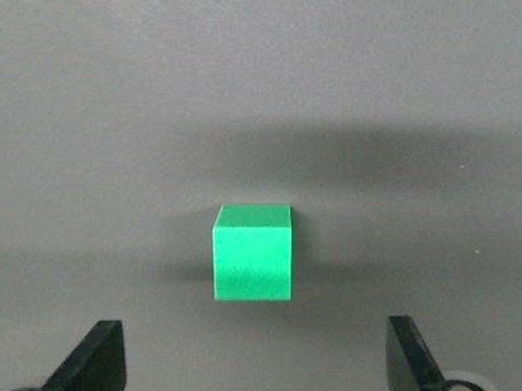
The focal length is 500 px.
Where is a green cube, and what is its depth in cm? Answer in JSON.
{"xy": [251, 232], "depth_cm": 21.3}
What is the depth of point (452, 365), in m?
0.271
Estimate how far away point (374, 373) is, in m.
0.271
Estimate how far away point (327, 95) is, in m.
0.239
